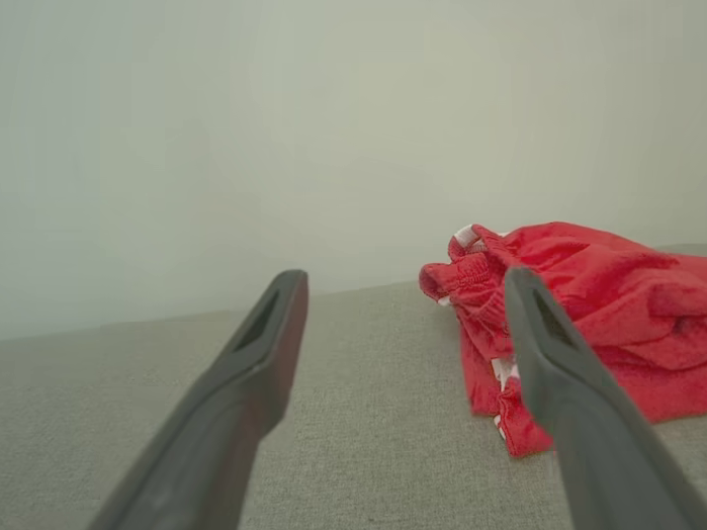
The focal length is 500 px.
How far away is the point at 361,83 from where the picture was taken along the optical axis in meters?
0.51

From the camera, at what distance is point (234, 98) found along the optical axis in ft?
1.75

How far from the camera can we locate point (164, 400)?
344 mm

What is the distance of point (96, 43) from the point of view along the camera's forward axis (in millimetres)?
529

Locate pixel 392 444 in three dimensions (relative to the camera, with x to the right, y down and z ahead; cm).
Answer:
(2.1, 9.5, 26.9)

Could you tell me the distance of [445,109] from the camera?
1.679 ft

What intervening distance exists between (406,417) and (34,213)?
53.7 cm

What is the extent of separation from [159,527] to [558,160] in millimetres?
538

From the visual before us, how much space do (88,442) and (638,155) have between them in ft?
1.80

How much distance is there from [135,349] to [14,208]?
1.040 feet

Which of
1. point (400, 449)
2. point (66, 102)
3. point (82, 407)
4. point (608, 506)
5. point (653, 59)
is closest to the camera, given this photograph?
point (608, 506)

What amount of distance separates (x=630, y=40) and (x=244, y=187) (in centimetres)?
44.1

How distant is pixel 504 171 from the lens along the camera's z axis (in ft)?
1.74

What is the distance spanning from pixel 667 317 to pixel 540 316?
20.9 cm

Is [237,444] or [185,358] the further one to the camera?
[185,358]

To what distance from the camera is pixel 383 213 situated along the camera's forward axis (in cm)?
56.8

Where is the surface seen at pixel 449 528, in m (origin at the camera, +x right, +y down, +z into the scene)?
(0.043, 0.116, 0.222)

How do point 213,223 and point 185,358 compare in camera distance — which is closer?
point 185,358

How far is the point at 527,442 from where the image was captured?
0.24m

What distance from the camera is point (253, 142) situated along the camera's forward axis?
0.55m

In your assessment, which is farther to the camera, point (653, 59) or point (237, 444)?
point (653, 59)

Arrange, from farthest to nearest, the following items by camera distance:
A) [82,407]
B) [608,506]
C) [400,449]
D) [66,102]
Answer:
[66,102]
[82,407]
[400,449]
[608,506]

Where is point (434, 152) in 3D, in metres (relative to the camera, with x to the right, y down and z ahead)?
(0.088, -0.123, 0.532)
